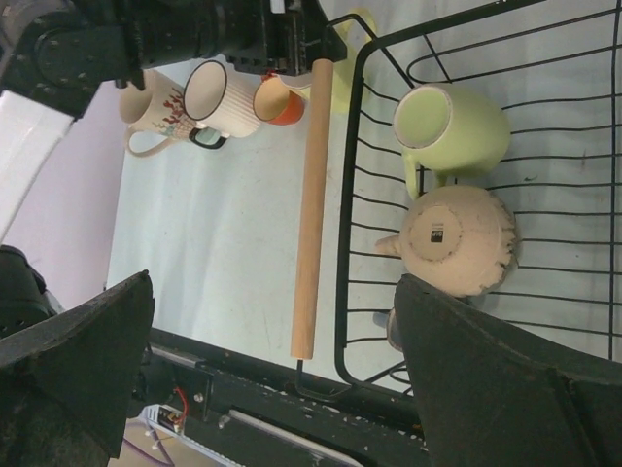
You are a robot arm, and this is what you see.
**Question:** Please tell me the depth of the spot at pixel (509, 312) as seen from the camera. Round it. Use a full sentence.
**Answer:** The spot at pixel (509, 312) sits 0.43 meters from the camera.

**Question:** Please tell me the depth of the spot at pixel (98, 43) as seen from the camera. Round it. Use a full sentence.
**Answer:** The spot at pixel (98, 43) sits 0.26 meters from the camera.

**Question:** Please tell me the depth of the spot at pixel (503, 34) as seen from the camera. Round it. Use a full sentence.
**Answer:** The spot at pixel (503, 34) sits 0.47 meters from the camera.

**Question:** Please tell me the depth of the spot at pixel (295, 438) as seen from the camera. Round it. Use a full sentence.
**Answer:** The spot at pixel (295, 438) sits 0.54 meters from the camera.

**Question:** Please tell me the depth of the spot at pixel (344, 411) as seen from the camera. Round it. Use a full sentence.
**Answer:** The spot at pixel (344, 411) sits 0.52 meters from the camera.

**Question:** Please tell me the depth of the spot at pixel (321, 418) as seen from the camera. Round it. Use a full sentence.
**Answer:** The spot at pixel (321, 418) sits 0.53 meters from the camera.

